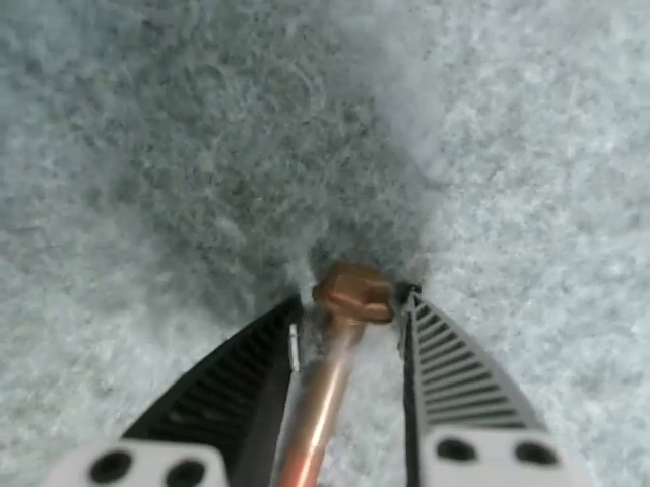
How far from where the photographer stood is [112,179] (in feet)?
0.36

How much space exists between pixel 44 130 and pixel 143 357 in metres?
0.06

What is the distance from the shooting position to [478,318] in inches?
4.95

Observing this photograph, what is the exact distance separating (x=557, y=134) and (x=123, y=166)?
0.359 ft

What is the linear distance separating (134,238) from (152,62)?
0.04 meters

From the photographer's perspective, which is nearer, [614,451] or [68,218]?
[68,218]

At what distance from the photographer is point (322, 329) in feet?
0.39

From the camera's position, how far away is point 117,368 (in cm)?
11.6

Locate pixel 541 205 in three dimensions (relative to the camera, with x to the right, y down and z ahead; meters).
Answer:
(0.057, -0.010, 0.122)

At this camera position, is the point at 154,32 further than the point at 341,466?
No

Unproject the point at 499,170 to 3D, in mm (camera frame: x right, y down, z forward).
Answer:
(45, -19, 120)

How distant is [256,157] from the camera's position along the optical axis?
4.46 inches

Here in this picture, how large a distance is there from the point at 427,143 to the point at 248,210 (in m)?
0.05

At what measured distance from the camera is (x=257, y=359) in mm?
104

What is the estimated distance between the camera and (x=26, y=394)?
0.11 m

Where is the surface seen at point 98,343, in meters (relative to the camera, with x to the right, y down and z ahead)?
(-0.057, 0.025, 0.115)

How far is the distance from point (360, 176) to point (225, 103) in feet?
0.12

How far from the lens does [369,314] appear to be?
0.358 feet

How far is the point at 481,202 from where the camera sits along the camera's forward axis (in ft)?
0.40

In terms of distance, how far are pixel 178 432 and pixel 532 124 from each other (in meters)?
0.11
